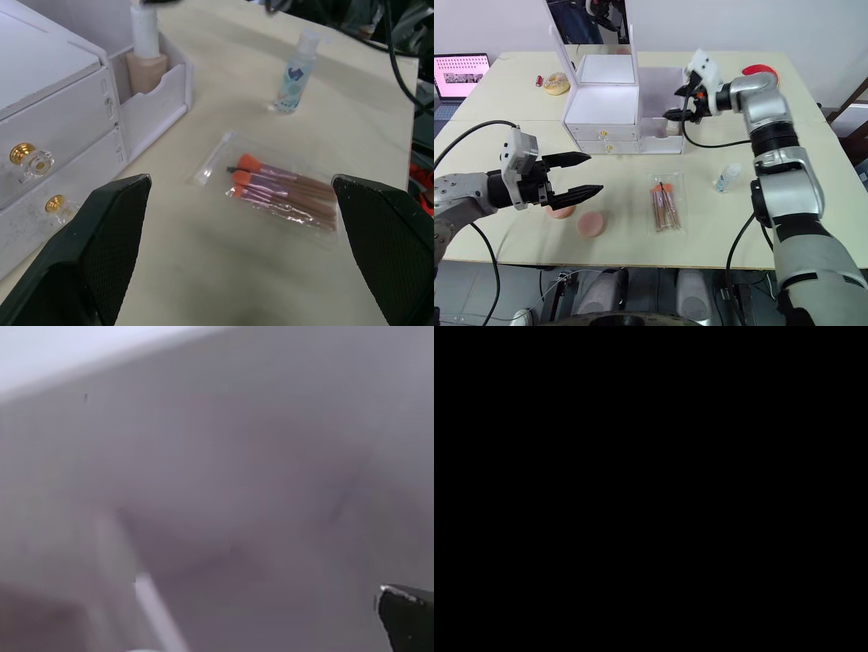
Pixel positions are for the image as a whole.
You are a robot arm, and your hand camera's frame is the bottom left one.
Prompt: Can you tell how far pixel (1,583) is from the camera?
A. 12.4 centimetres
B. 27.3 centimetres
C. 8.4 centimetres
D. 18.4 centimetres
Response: D. 18.4 centimetres

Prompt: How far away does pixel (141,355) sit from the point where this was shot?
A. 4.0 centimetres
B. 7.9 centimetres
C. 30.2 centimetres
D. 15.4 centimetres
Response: D. 15.4 centimetres

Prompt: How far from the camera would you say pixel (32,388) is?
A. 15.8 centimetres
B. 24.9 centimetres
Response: A. 15.8 centimetres

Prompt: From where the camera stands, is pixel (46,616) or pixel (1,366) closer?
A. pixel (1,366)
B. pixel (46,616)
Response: A. pixel (1,366)

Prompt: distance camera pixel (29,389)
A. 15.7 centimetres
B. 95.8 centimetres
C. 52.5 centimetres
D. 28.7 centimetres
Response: A. 15.7 centimetres

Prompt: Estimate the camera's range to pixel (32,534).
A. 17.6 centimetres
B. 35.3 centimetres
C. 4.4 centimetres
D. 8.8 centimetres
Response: A. 17.6 centimetres

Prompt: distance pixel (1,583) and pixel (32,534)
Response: 2.3 centimetres

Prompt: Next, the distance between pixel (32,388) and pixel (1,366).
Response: 1.5 centimetres

